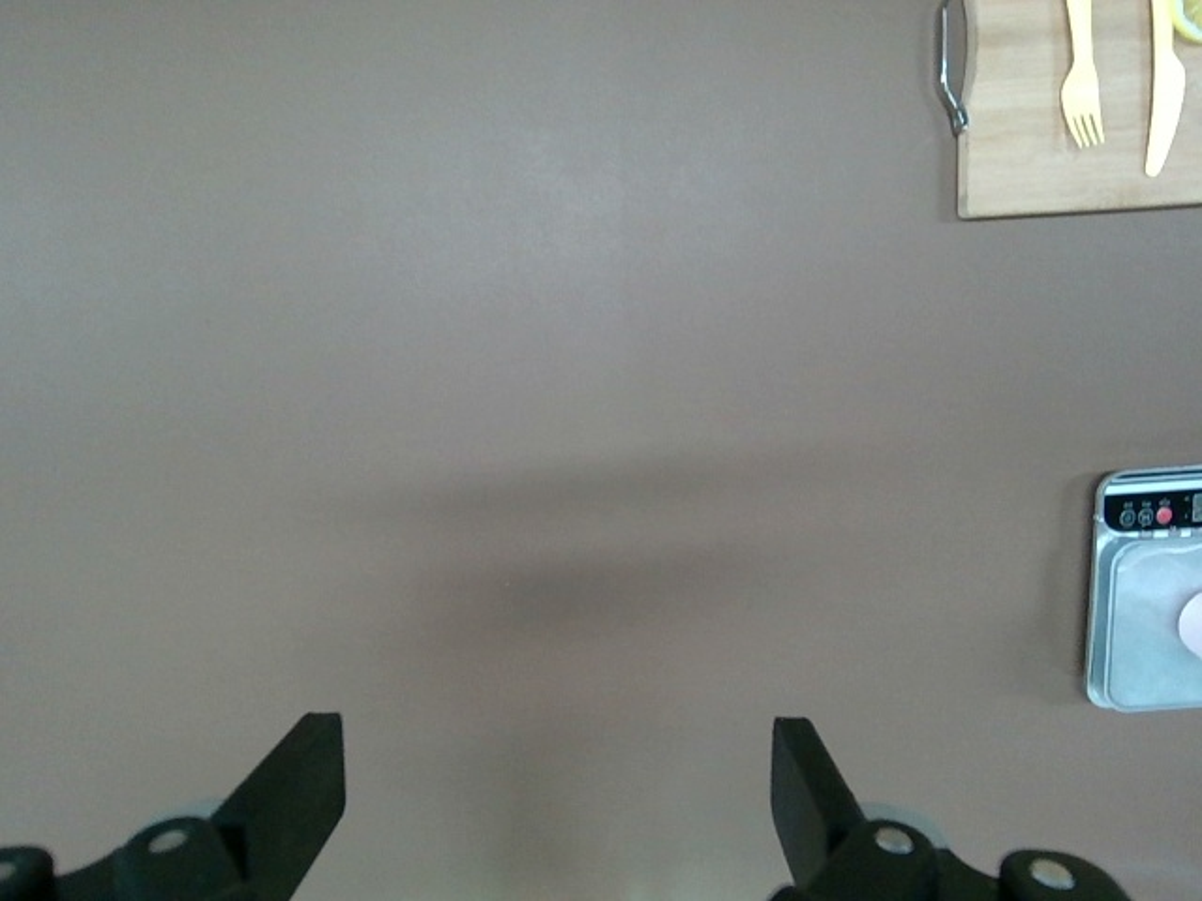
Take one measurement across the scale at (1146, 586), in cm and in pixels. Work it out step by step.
Real size ≈ 19.6 cm
Opposite edges: (1143, 470), (1143, 710)
Size in pixels = 710 − 470 = 240 px
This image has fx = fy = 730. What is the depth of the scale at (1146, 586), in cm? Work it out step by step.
Distance = focal length × real size / size in pixels = 730 × 19.6 / 240 = 59.6 cm
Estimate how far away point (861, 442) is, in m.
0.572
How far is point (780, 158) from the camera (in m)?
0.530
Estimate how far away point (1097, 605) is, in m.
0.579
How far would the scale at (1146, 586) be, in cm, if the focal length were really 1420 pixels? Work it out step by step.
Distance = focal length × real size / size in pixels = 1420 × 19.6 / 240 = 116.0 cm
